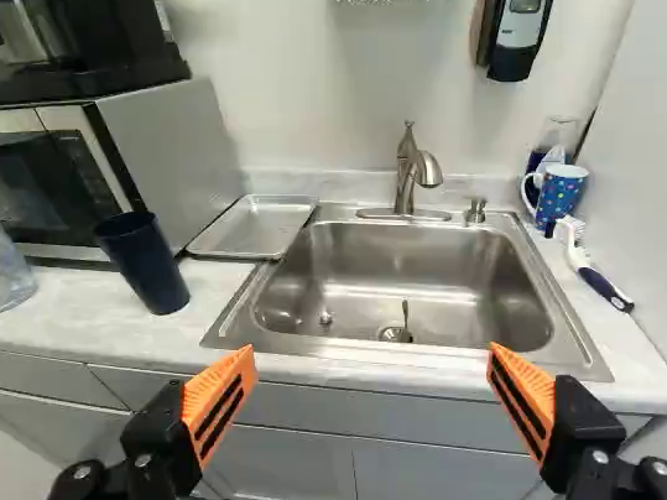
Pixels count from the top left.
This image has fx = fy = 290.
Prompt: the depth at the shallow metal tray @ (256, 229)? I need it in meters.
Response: Roughly 0.720 meters.

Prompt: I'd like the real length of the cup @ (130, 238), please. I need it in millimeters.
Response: 169 millimeters end to end.

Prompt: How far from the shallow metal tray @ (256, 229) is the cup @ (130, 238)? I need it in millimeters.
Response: roughly 331 millimeters

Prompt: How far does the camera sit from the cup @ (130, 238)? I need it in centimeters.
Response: The depth is 40.1 centimeters.

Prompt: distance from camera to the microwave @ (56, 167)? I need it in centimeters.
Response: Close to 45.4 centimeters.

